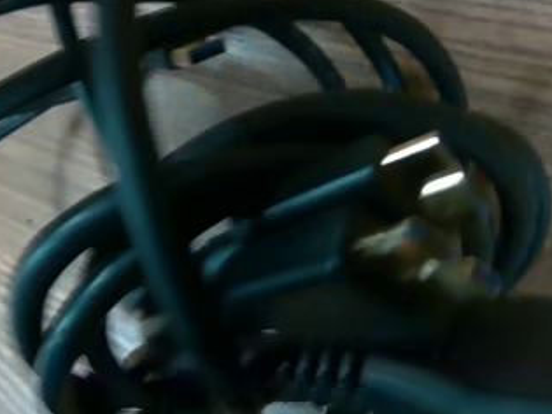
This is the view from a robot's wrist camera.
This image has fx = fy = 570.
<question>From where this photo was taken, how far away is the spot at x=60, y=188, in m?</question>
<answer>0.233 meters</answer>
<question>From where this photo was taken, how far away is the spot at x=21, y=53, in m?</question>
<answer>0.246 meters</answer>
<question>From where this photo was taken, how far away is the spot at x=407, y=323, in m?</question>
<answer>0.071 meters</answer>
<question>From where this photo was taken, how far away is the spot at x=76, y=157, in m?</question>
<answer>0.227 meters</answer>
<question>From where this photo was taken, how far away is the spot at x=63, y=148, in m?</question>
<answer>0.231 meters</answer>
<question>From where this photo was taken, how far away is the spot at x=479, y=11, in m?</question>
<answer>0.143 meters</answer>
